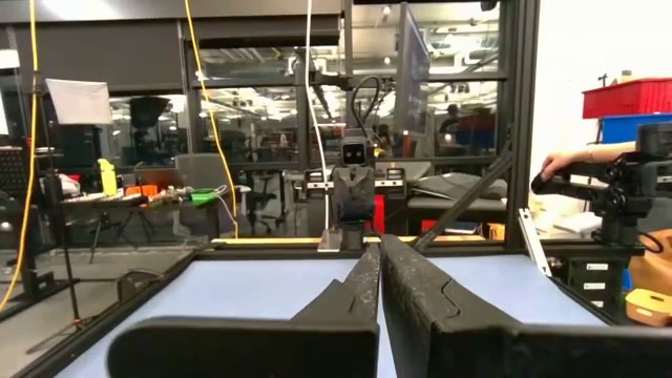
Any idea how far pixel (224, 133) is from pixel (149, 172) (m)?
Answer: 1.11 m
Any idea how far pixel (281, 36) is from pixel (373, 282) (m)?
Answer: 3.36 m
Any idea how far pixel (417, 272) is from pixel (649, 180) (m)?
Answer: 0.87 m
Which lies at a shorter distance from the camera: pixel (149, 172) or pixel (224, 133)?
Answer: pixel (149, 172)
